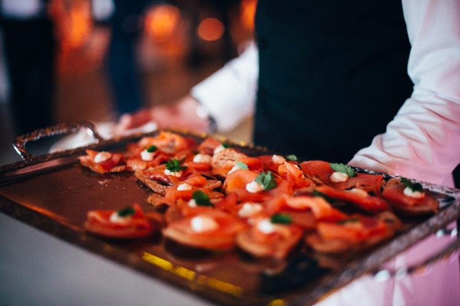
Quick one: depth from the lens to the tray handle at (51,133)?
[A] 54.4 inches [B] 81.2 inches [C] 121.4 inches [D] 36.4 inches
D
